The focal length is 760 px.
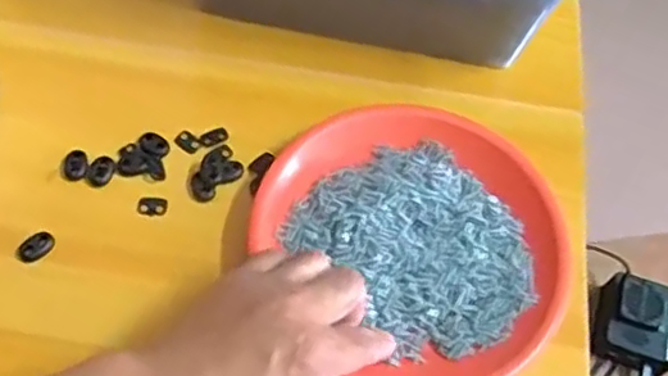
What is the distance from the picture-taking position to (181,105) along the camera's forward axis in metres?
0.534

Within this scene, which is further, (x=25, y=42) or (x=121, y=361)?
(x=25, y=42)

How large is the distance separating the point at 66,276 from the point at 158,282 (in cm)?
5.8

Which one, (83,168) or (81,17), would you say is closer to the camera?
(83,168)

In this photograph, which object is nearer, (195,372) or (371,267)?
(195,372)

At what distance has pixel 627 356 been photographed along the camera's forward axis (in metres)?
0.734

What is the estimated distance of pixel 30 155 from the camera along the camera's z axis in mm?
500

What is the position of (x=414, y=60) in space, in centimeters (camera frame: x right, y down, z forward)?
(6.5, -10.3, 60.9)

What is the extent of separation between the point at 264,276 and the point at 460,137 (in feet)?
0.601

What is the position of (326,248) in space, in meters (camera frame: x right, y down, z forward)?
(-0.005, 0.037, 0.468)

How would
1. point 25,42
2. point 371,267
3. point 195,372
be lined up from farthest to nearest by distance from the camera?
point 25,42
point 371,267
point 195,372

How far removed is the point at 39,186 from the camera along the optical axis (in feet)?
1.619

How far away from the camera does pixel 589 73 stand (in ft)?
4.290

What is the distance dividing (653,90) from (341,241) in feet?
3.213

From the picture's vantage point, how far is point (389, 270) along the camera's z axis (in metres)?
0.466

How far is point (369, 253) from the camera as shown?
1.529ft

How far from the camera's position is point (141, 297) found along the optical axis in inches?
18.57

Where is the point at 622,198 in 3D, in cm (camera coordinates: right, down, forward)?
(44.0, 1.5, 116.1)

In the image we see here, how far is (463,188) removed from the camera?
496 mm

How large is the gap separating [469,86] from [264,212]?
216 mm

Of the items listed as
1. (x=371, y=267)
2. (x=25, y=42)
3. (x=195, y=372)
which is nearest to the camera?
(x=195, y=372)

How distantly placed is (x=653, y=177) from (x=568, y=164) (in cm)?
73.0

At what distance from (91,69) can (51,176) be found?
0.085m
